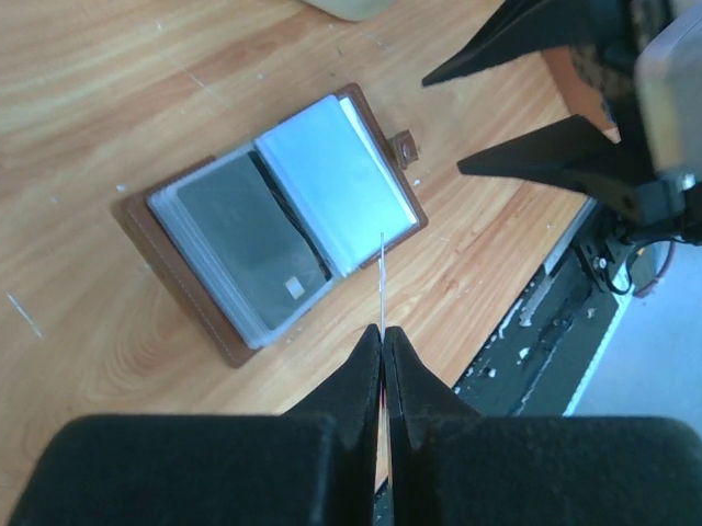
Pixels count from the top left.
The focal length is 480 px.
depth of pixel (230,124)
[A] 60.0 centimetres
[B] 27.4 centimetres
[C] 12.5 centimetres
B
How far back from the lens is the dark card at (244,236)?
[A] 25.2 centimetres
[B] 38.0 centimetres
A
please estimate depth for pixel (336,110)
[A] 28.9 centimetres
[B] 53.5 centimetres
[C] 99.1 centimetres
A
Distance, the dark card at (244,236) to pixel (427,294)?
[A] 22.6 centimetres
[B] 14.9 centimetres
B
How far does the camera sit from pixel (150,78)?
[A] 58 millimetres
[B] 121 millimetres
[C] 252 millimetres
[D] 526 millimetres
C
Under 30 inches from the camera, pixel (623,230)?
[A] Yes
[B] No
A
